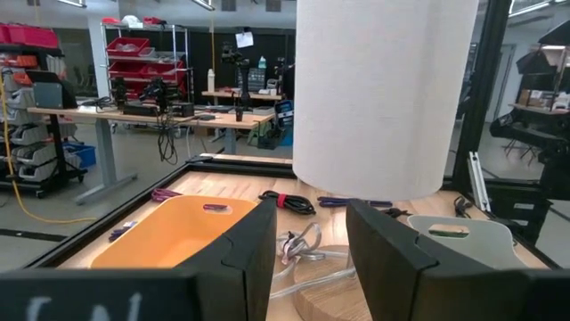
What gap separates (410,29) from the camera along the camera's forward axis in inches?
8.40

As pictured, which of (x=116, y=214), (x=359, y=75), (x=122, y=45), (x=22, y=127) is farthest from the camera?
(x=122, y=45)

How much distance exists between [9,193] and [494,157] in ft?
17.048

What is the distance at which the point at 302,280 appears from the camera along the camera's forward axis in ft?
1.181

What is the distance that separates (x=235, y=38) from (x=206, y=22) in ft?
1.782

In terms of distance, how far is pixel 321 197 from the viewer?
664 millimetres

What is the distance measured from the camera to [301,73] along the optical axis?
27.3cm

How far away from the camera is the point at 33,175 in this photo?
2.500 meters

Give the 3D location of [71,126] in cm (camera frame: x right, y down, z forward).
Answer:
(-215.6, -36.9, 285.0)

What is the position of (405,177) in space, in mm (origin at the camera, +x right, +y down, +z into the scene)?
(103, 13, 251)

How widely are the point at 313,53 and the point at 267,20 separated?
4992mm

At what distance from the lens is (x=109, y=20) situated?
441.4 cm

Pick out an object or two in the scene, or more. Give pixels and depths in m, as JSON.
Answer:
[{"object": "orange bin", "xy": [170, 226], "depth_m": 0.432}]

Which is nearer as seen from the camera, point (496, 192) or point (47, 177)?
point (496, 192)

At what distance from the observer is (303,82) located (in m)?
0.272

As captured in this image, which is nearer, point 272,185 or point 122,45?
point 272,185

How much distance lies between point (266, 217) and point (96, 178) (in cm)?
352.4

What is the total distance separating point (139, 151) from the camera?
3.842 metres
